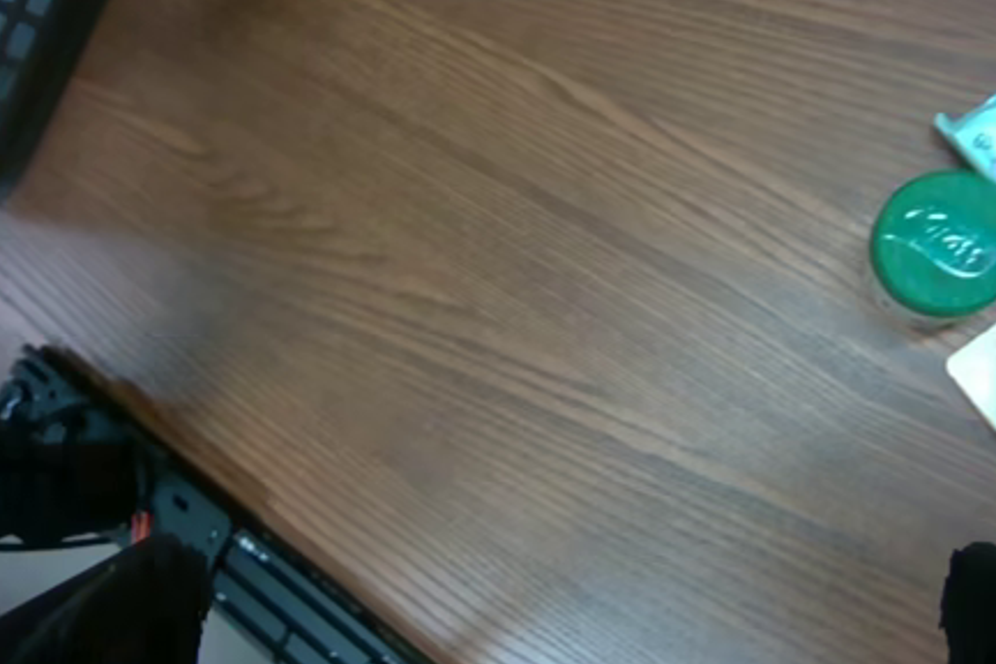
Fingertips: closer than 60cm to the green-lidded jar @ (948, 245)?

Yep.

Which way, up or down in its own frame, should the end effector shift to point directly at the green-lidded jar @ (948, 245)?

Down.

